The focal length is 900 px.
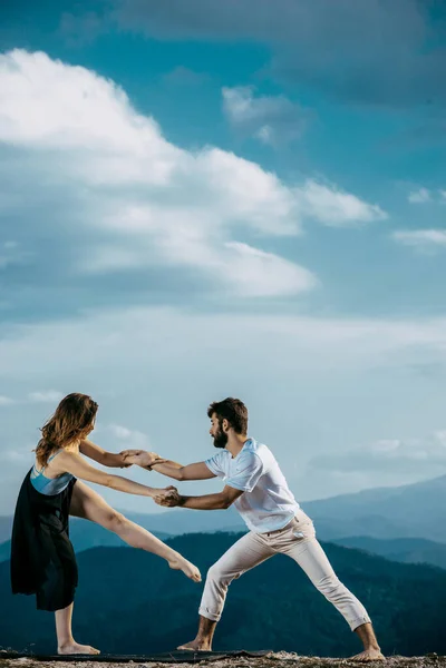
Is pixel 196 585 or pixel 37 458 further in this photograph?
pixel 196 585

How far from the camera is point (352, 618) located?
9.12 meters

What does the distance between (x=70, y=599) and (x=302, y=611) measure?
47.0 metres

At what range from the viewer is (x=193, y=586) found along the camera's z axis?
56.8 m

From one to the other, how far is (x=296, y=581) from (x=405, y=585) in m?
6.75

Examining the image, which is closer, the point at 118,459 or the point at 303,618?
the point at 118,459

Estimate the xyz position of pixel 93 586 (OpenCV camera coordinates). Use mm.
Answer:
(-9126, 17742, 63312)

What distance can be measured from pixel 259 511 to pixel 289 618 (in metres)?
45.6

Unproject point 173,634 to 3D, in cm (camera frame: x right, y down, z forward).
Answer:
(-269, 1630, 4888)

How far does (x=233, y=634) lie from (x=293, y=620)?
13.8 ft

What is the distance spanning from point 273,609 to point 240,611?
2.13 m

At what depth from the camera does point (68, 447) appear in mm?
9156

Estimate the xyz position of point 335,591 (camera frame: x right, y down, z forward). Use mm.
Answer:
(1136, 2616, 9133)

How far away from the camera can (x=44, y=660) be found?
8648 mm

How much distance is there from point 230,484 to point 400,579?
50.6 meters

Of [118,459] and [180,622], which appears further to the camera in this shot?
[180,622]

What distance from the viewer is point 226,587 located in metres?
9.59

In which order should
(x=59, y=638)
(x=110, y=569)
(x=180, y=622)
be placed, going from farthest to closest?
(x=110, y=569) > (x=180, y=622) > (x=59, y=638)

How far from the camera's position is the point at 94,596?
62.3 metres

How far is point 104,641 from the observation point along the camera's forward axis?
54.4 m

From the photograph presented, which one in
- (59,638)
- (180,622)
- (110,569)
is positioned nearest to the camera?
(59,638)

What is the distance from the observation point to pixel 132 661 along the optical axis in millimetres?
8602

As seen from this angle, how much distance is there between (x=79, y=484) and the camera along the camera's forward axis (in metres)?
9.42
